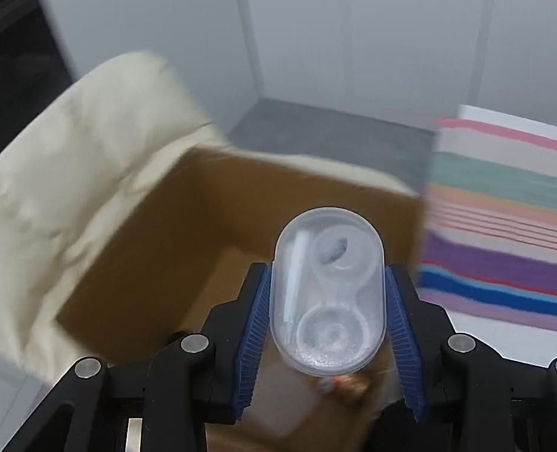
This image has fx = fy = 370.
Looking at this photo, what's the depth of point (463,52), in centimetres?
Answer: Maybe 95.7cm.
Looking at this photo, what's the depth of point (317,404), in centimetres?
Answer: Maybe 41.4cm.
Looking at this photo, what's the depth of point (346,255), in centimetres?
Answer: Maybe 12.3cm.
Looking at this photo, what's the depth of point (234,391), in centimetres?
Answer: Maybe 7.4cm.
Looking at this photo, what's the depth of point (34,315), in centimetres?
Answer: Maybe 39.5cm.
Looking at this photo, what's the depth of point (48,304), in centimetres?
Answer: Maybe 41.8cm.
